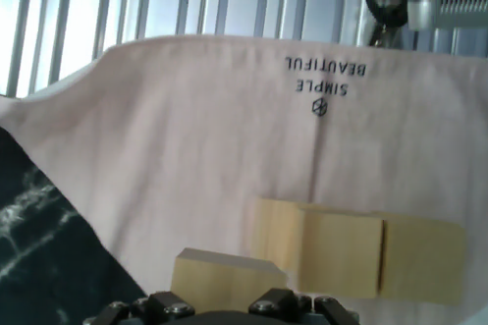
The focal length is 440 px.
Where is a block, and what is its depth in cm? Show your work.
Location: (424, 242)
Opposite edges: (415, 301), (423, 219)
Apparent size = √((423 − 415)² + (301 − 219)²) = 82 px
True size ≈ 6.2 cm
Depth = focal length × true size / apparent size = 440 × 6.2 / 82 = 33.3 cm
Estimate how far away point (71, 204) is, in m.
0.447
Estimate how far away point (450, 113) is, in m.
0.456
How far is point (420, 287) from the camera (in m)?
0.335
